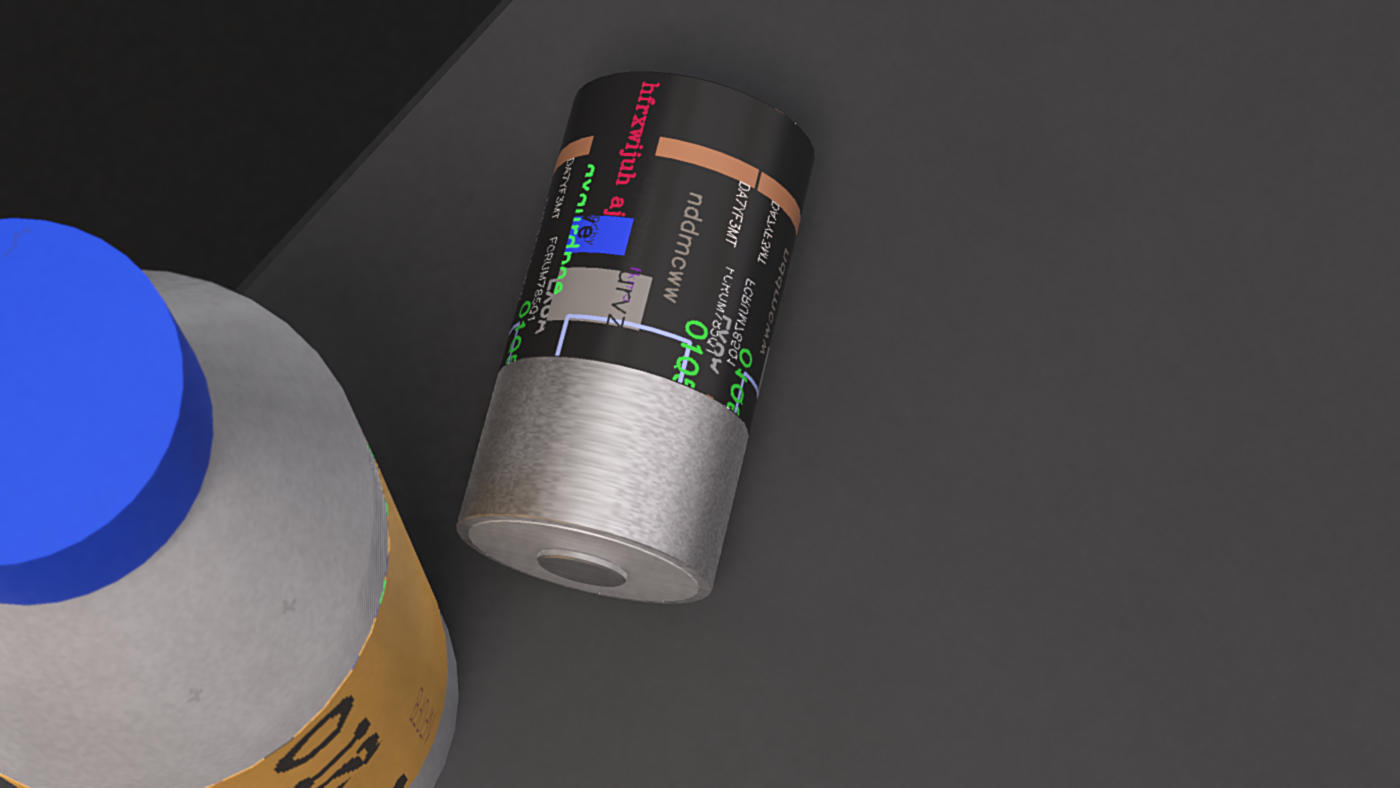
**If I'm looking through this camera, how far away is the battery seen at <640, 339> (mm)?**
300

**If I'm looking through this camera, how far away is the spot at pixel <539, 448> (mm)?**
297

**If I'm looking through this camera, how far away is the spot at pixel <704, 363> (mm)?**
302

